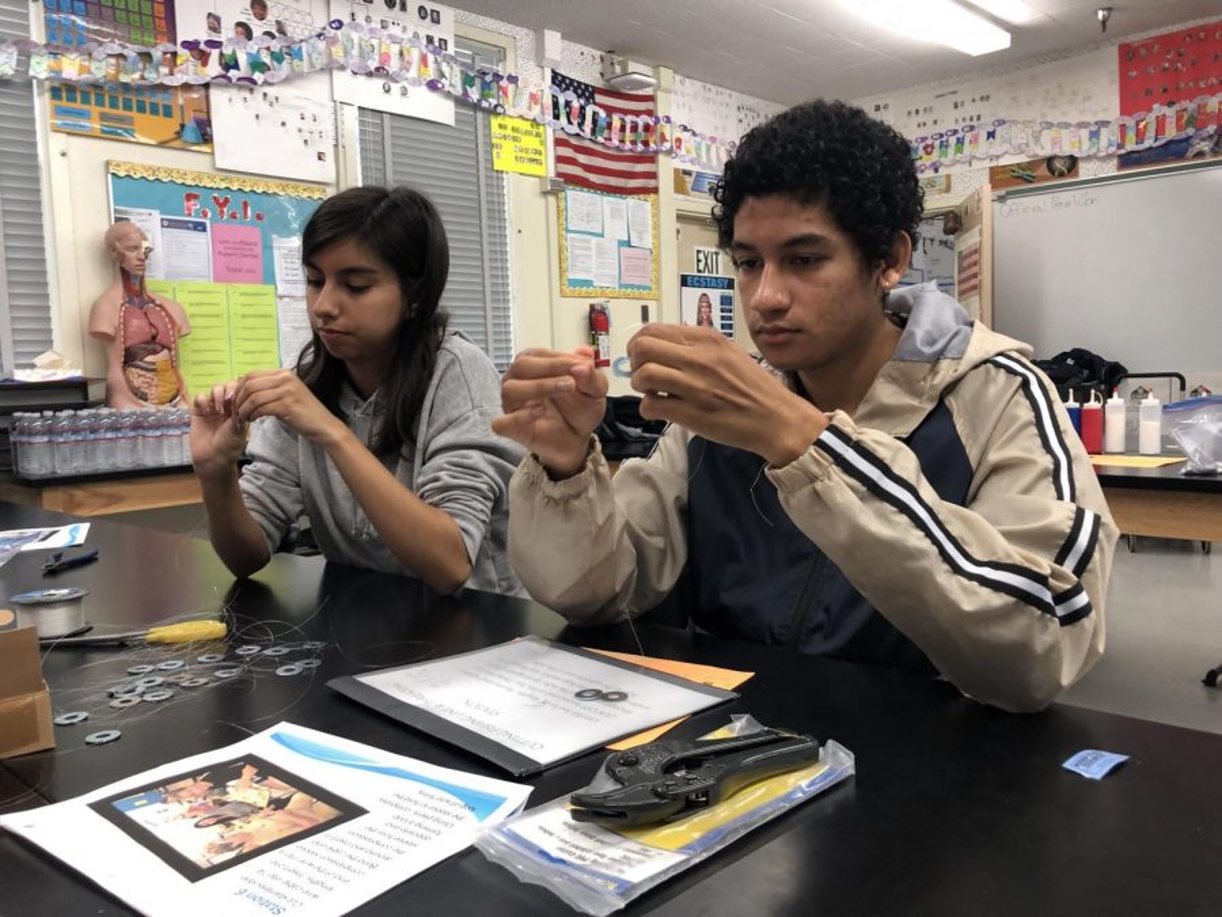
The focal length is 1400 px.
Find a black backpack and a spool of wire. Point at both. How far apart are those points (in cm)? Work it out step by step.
Black backpack: pixel (1082, 372), depth ≈ 387.2 cm
Spool of wire: pixel (52, 612), depth ≈ 127.2 cm
Difference in the image plane ≈ 184.5 cm
Depth difference = 387.2 − 127.2 = 260.0 cm
Total distance = √(difference in the image plane² + depth difference²) = √(184.5² + 260.0²) = 318.8 cm
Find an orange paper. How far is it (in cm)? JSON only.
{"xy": [680, 671], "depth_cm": 113.6}
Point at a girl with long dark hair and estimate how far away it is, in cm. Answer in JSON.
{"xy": [365, 416], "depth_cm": 166.2}
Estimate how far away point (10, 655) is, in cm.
102.0
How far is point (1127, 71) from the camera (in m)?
4.20
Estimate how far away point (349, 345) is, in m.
1.62
